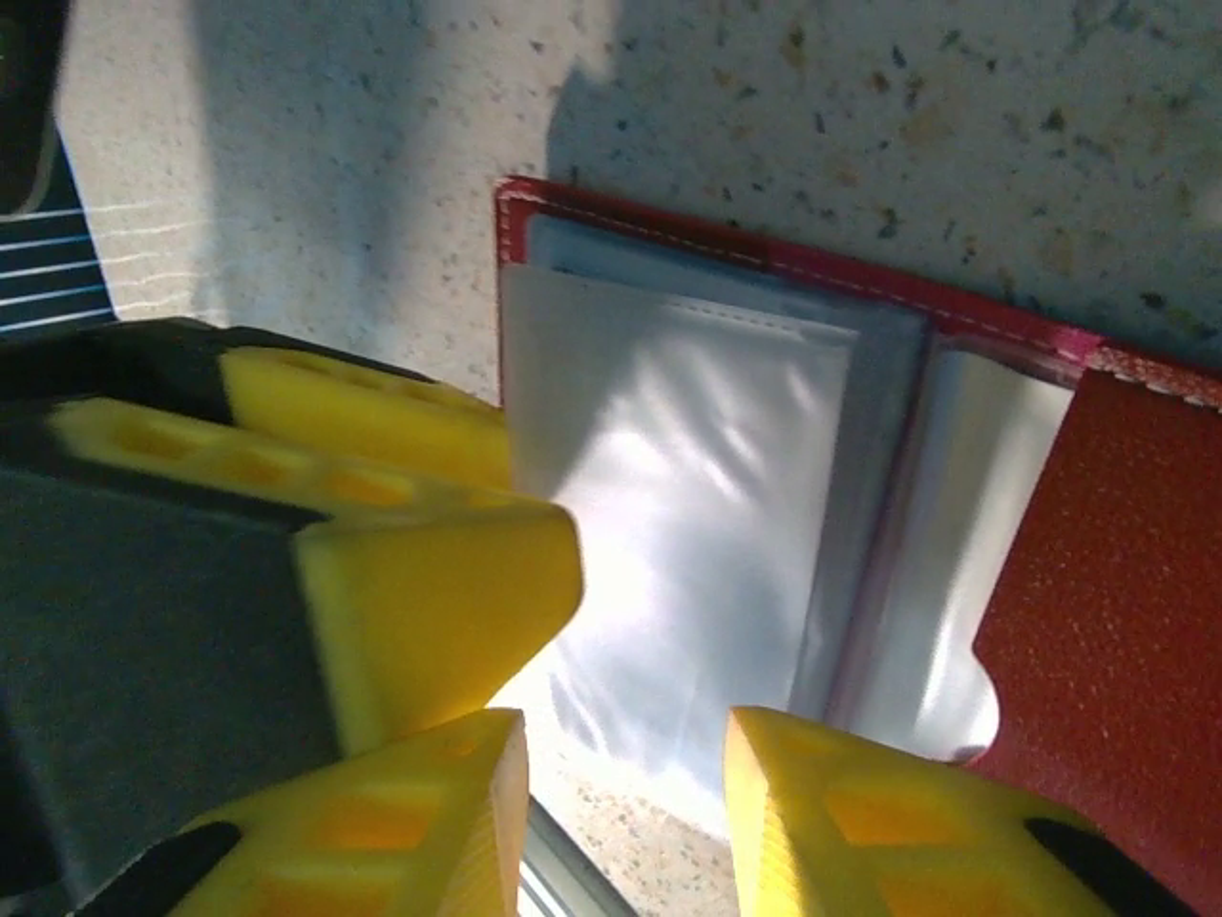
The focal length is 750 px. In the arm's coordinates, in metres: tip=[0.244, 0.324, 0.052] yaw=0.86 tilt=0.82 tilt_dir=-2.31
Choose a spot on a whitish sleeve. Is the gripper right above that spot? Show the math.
Whitish sleeve: at (688, 497)
Spot straight below the gripper: (771, 637)
Error right in the picture: about -0.016 m
Error up in the picture: about 0.020 m
Picture right, in the arm's axes = (cos(yaw), sin(yaw)) = (cos(0.86), sin(0.86)) = (0.652, 0.758)
Picture up, in the arm's axes = (-sin(yaw), cos(yaw)) = (-0.758, 0.652)
Move = error right * picture right + error up * picture up = -0.016 * (0.652, 0.758) + 0.020 * (-0.758, 0.652) = (-0.026, 0.001) m
Target = tip + move = (0.244, 0.324) + (-0.026, 0.001) = (0.218, 0.325) m
Distance to move = sqrt((-0.026)^2 + 0.001^2) = 0.026 m
Lined up (within 0.02 m)? 0.026 >= 0.02, so no
